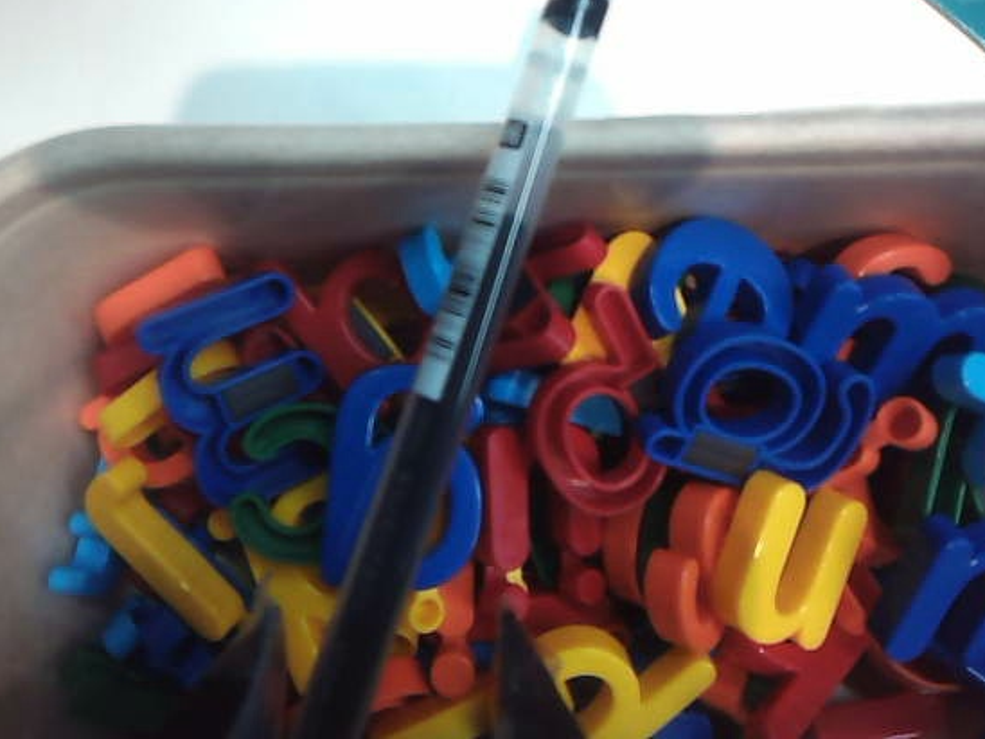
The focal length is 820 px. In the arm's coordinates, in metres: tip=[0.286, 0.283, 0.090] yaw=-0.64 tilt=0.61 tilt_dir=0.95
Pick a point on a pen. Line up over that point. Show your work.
Pen: pixel (516, 177)
Spot straight below the gripper: (385, 623)
Error right in the image ≈ 0.015 m
Error up in the image ≈ 0.052 m
Image right, in the arm's axes = (cos(yaw), sin(yaw)) = (cos(-0.64), sin(-0.64)) = (0.802, -0.597)
Image up, in the arm's axes = (-sin(yaw), cos(yaw)) = (0.597, 0.802)
Move = error right * image right + error up * image up = 0.015 * (0.802, -0.597) + 0.052 * (0.597, 0.802) = (0.043, 0.033) m
New position = tip + move = (0.286, 0.283) + (0.043, 0.033) = (0.329, 0.316) m
Length of the move = sqrt(0.043^2 + 0.033^2) = 0.054 m
Already lined up (within 0.02 m)? 0.054 >= 0.02, so no
